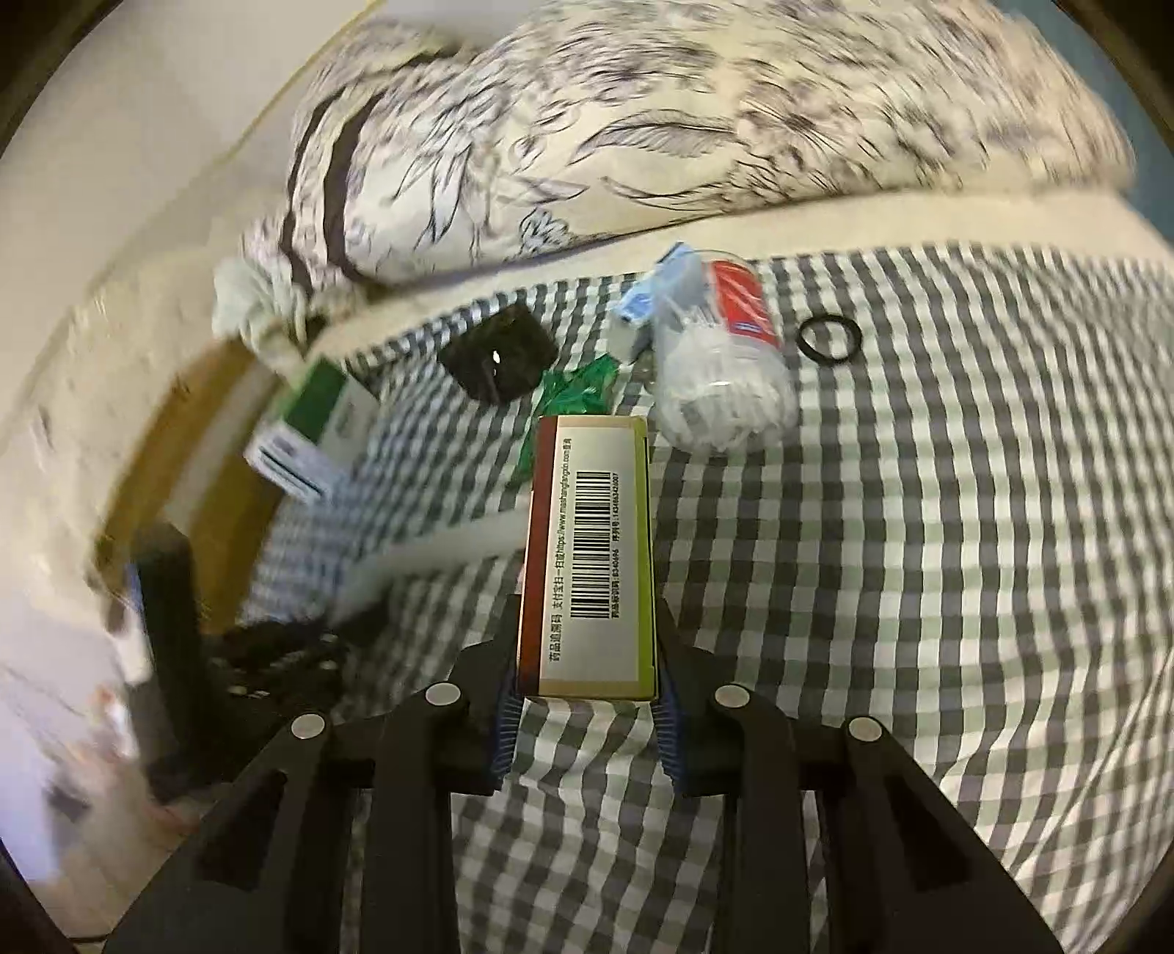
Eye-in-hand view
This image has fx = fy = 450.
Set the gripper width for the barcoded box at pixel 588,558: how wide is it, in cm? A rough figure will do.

About 3 cm.

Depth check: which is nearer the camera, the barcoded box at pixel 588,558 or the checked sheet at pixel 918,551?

The barcoded box.

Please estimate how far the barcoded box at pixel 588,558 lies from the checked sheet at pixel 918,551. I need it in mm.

About 144 mm.

